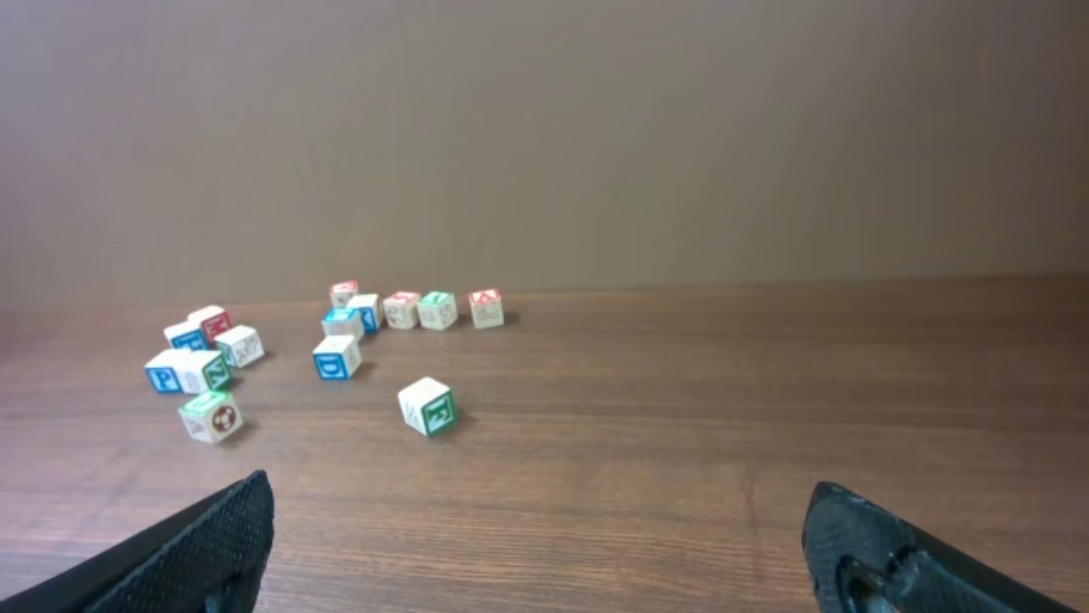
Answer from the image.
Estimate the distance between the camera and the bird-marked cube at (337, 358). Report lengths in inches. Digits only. 19.9
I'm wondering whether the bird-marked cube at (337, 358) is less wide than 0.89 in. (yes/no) No.
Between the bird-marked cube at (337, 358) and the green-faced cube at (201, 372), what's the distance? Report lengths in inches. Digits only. 4.9
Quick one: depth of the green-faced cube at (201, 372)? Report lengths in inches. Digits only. 19.7
